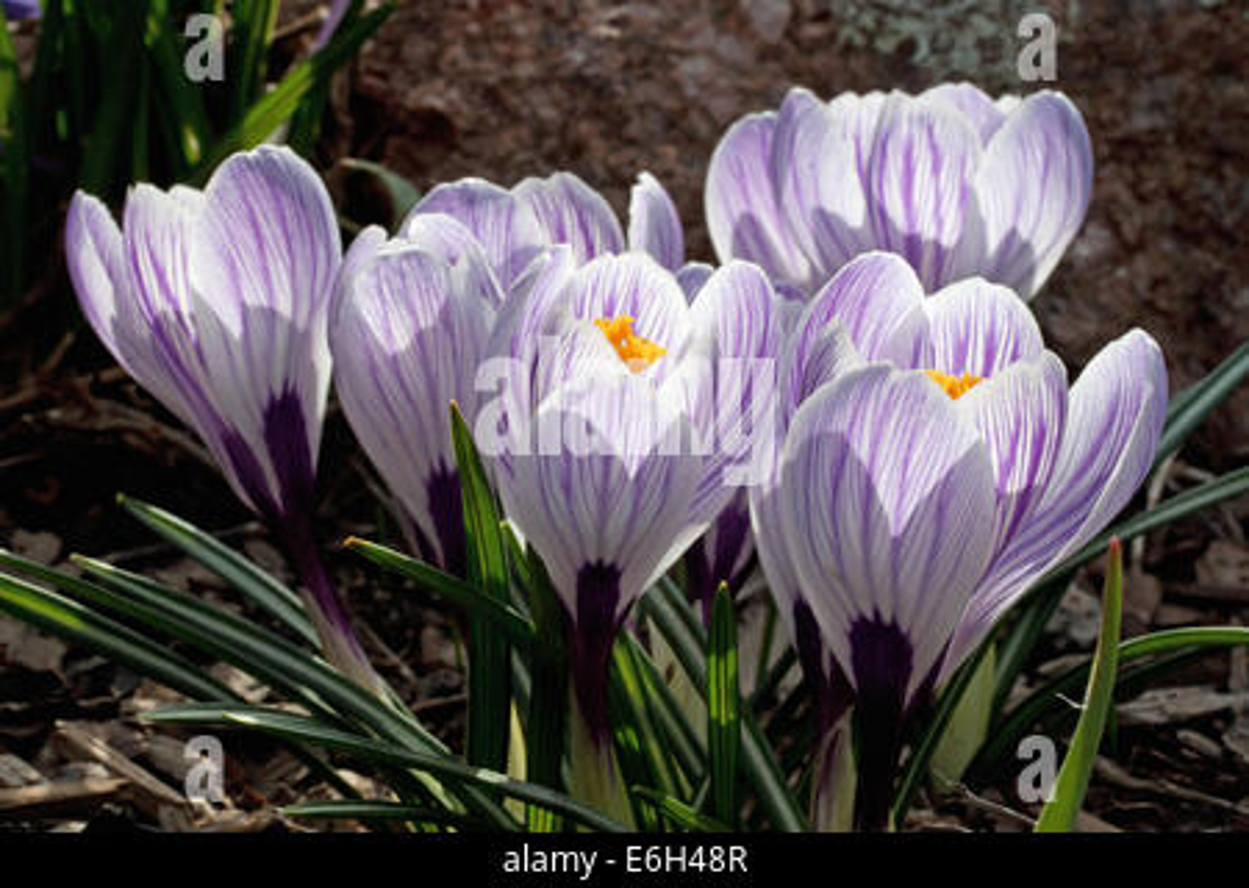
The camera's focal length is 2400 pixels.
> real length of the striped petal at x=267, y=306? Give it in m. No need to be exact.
0.04
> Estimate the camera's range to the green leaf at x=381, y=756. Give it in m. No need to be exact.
0.28
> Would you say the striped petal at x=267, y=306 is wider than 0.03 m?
No.
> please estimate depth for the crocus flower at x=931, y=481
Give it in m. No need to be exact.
0.25
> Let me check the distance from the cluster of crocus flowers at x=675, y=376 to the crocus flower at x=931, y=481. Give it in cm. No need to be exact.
3
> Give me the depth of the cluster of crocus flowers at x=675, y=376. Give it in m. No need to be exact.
0.26
